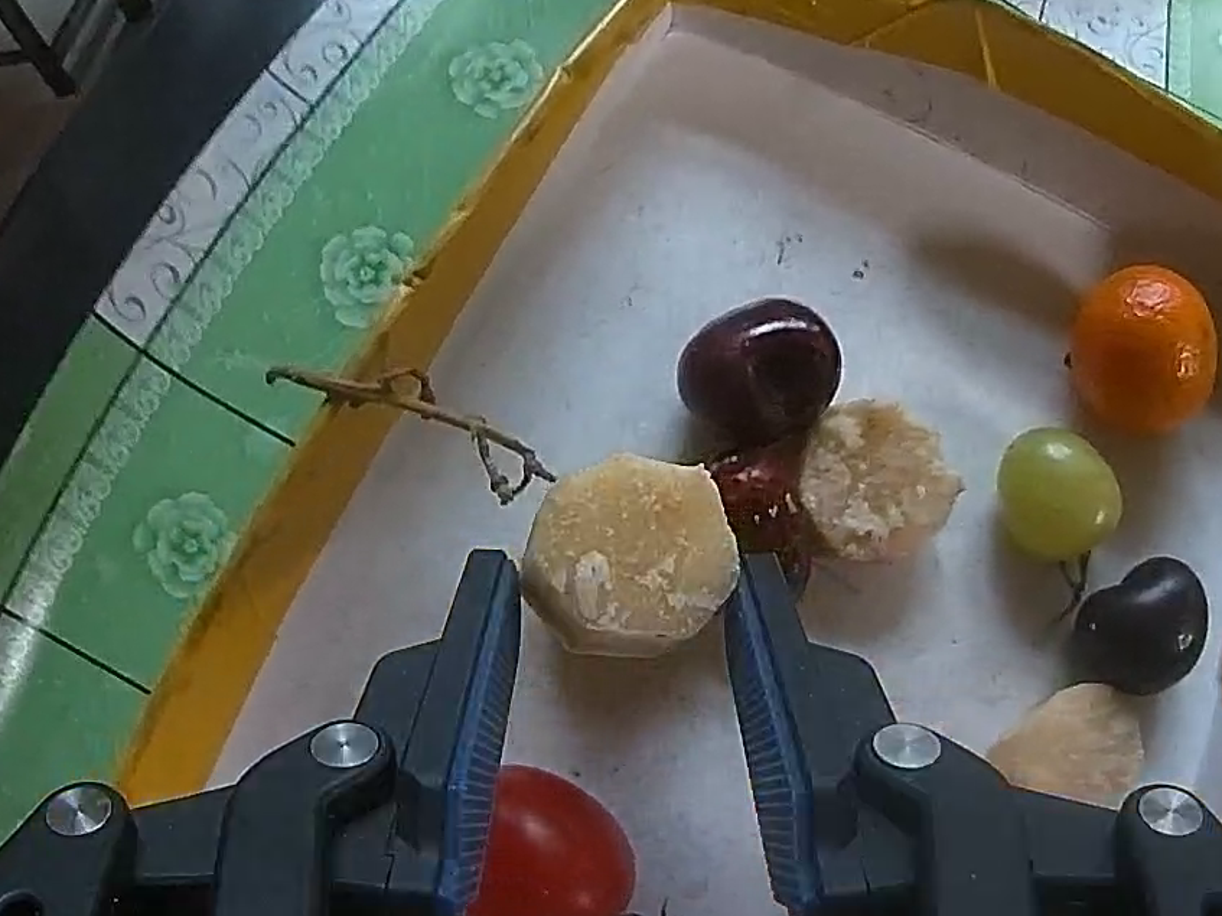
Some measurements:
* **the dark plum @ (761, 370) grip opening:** 1.2 in
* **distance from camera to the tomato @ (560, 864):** 4.8 in
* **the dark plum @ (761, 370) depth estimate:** 6.1 in
